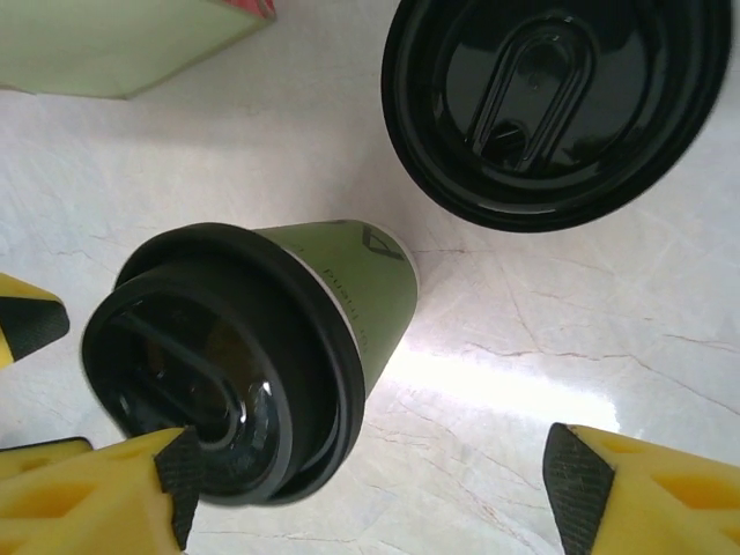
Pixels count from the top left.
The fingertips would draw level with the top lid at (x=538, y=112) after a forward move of 3 inches.
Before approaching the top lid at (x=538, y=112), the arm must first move 2 inches to the right and 2 inches up.
